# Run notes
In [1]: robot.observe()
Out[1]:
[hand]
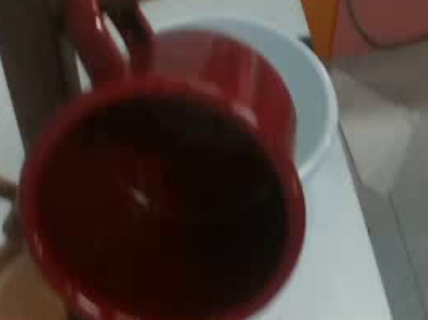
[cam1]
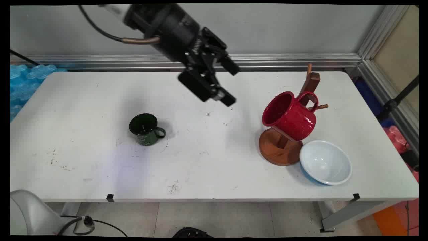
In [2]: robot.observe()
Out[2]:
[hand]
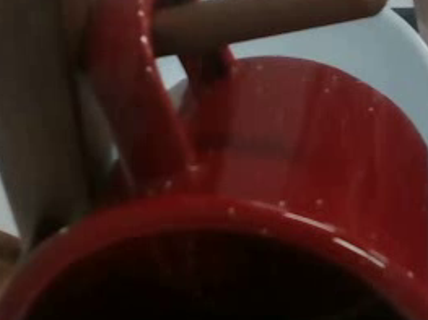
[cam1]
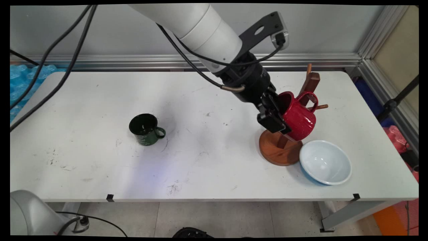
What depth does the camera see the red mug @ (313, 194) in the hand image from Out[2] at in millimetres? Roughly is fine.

186 mm

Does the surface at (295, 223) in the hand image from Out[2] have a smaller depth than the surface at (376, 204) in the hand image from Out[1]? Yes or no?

yes

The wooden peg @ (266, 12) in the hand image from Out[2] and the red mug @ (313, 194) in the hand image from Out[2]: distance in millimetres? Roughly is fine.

36 mm

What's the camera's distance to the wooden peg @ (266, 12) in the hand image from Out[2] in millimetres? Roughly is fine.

177 mm

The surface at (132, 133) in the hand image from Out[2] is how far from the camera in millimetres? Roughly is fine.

188 mm

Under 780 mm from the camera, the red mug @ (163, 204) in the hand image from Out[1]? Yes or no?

yes

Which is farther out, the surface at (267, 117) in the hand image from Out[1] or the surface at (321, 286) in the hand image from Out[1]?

the surface at (321, 286) in the hand image from Out[1]

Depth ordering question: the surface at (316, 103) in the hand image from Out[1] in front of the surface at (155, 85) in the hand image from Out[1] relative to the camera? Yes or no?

no

